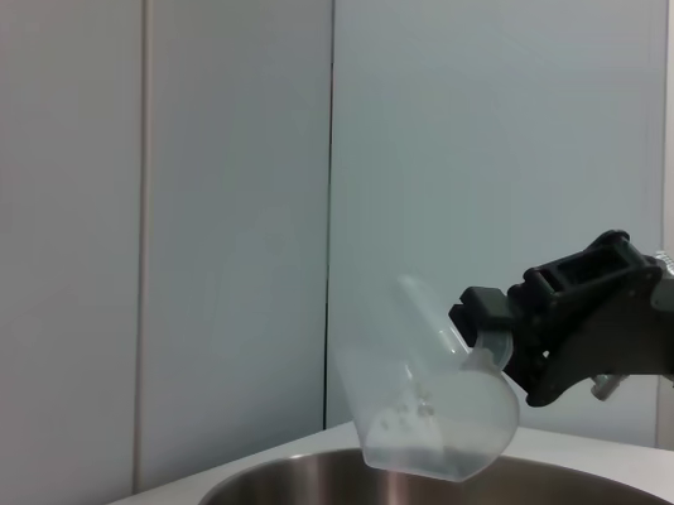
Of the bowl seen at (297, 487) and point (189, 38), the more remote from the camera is point (189, 38).
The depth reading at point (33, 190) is 20.8 inches.
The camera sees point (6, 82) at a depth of 19.8 inches.
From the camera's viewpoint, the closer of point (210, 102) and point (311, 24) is point (210, 102).
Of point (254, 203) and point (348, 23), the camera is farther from point (348, 23).
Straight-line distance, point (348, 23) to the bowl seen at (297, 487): 27.3 inches.
